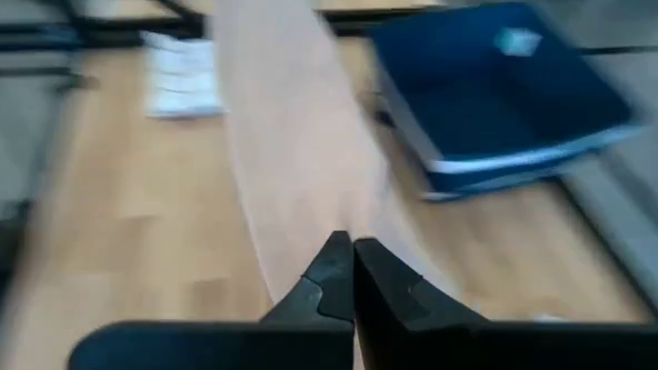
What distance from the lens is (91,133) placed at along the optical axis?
54.9 centimetres

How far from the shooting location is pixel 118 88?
61.3 cm

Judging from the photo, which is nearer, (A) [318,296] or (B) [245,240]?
(A) [318,296]

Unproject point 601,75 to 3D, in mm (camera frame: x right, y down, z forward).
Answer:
(366, -147, 493)

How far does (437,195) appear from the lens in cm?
50.8

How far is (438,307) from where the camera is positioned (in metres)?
0.06

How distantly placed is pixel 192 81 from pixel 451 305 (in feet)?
2.18

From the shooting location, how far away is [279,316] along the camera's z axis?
0.194ft

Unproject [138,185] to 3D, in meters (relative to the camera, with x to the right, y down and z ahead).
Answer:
(-0.268, 0.000, 0.499)

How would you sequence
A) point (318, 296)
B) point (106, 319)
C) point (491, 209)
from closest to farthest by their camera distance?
point (318, 296)
point (106, 319)
point (491, 209)

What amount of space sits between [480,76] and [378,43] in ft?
0.78

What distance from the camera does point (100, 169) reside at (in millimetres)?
510

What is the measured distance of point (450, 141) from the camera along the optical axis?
1.919 ft

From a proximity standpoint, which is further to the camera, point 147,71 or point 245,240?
point 147,71

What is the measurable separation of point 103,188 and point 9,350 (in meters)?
0.21

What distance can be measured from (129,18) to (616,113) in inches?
33.42

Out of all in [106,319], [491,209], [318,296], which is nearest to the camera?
[318,296]

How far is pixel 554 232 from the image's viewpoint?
51.4 cm

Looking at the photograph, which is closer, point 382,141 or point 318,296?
point 318,296

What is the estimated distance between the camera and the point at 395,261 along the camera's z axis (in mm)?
83

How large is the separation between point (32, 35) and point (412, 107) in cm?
69.9

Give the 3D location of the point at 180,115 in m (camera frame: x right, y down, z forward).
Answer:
(-0.244, -0.115, 0.589)

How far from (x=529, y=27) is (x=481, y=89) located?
0.12 m
